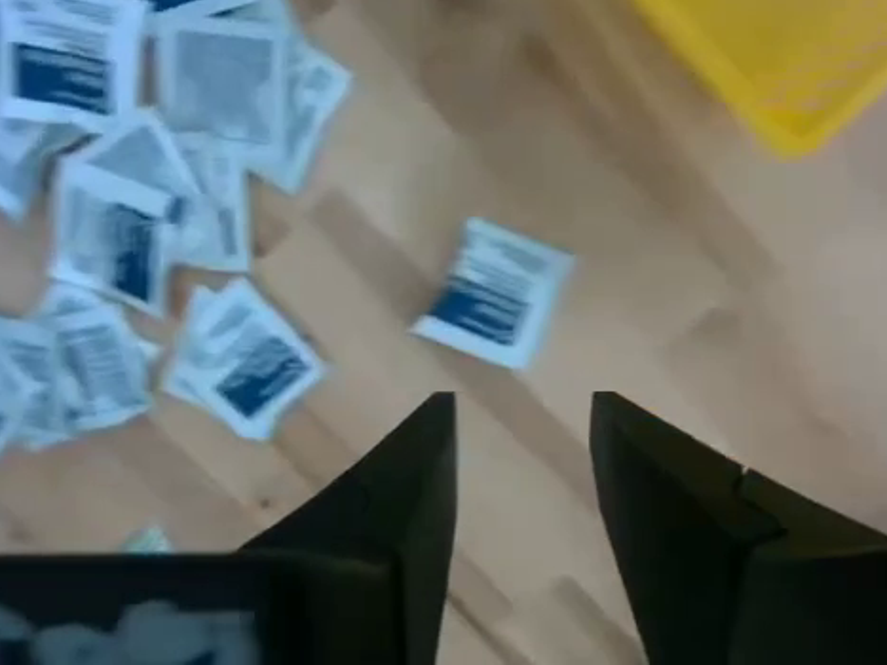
Q1. Measure the sideways offset of the white-blue packet near (489, 316) from the jaws. Report lengths in centimeters. Number only. Count right as positive.
A1. -0.6

Q2. Quick one: lateral offset from the jaws to the square packet near (71, 25), in centimeters? Number only. Count right as positive.
A2. -15.3

Q3. Quick one: depth of the square packet near (71, 25), in centimeters? Number only.
A3. 21.5

